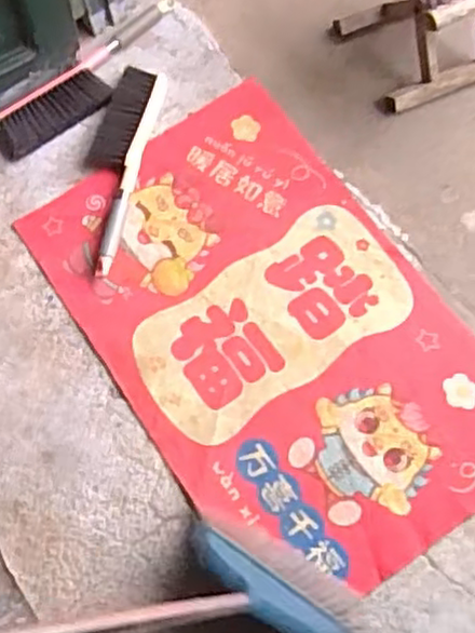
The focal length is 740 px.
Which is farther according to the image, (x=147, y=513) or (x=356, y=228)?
(x=356, y=228)

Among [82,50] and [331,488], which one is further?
[82,50]

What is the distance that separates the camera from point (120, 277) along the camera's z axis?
119.2 cm

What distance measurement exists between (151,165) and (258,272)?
0.874 ft

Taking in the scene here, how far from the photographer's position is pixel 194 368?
116.1 cm

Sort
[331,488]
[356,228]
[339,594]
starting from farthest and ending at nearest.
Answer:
[356,228] → [331,488] → [339,594]

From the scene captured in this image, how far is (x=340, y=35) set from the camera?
4.405 ft

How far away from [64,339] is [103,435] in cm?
16.6

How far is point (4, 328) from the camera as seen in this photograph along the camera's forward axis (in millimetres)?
1167

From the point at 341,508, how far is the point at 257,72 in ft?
2.513

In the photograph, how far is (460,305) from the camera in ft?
3.940

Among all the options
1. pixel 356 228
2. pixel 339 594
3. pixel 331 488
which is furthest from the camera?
pixel 356 228

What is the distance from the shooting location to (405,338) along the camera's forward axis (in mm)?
1176

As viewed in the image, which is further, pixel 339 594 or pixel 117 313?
pixel 117 313

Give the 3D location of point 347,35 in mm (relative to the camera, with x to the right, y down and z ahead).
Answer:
(197, -512, 1340)

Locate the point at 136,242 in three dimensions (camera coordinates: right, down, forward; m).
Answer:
(-0.169, -0.124, 1.213)

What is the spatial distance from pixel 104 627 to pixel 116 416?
52.1 centimetres

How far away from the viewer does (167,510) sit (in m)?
1.099

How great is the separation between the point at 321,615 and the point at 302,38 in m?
0.958

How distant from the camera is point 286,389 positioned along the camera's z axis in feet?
3.782

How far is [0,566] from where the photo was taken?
1.062 meters

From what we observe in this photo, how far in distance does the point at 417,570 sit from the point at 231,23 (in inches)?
38.44

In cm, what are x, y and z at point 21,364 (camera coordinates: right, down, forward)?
(-34.5, 7.6, 115.1)
